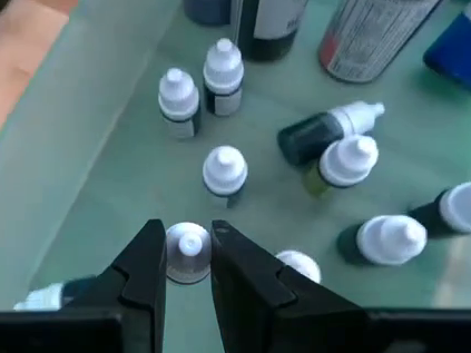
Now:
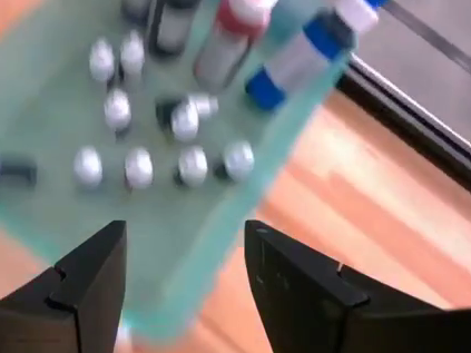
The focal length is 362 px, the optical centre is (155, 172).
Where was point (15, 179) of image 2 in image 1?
hidden
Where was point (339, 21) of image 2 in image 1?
out of view
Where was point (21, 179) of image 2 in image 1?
hidden
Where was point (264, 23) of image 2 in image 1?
out of view
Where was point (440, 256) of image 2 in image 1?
out of view
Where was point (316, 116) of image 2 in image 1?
out of view
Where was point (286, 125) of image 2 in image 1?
out of view
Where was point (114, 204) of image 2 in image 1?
hidden
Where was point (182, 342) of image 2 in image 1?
out of view
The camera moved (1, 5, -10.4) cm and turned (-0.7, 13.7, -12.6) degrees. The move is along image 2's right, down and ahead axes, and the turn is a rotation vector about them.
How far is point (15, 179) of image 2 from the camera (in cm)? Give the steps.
Same point in image 1: hidden, so can't triangulate
Depth by eye ~ 26.1 cm
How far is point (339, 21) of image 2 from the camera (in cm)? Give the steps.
Same point in image 1: out of view, so can't triangulate
Depth by eye ~ 23.4 cm
